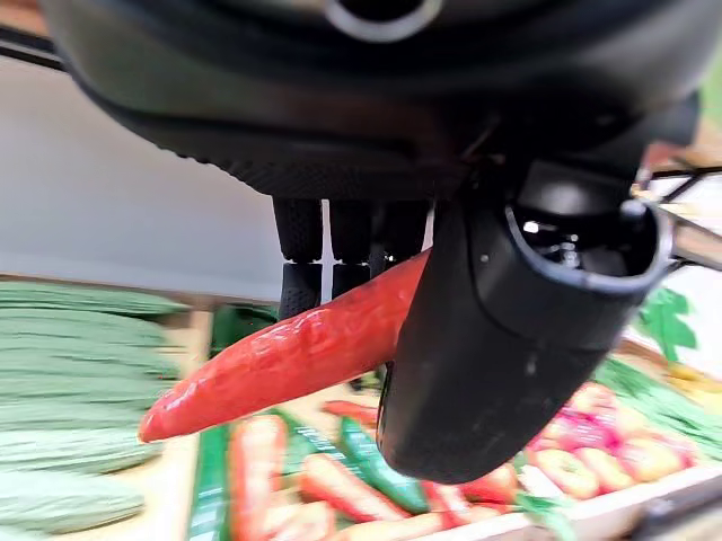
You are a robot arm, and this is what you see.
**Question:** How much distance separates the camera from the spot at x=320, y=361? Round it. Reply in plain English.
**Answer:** The camera is separated from the spot at x=320, y=361 by 10 cm.

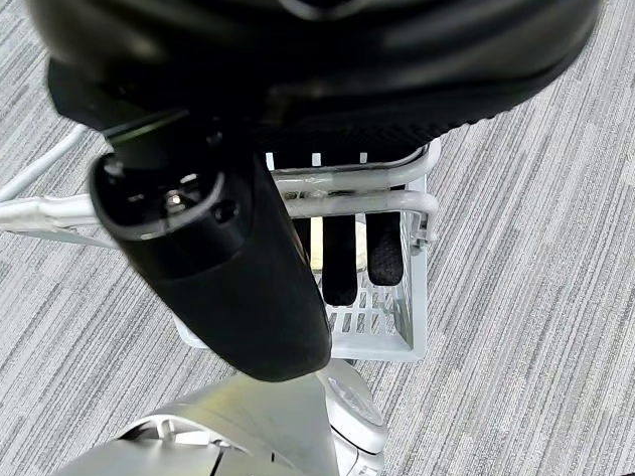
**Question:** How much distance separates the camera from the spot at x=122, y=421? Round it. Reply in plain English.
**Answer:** The camera is separated from the spot at x=122, y=421 by 55 cm.

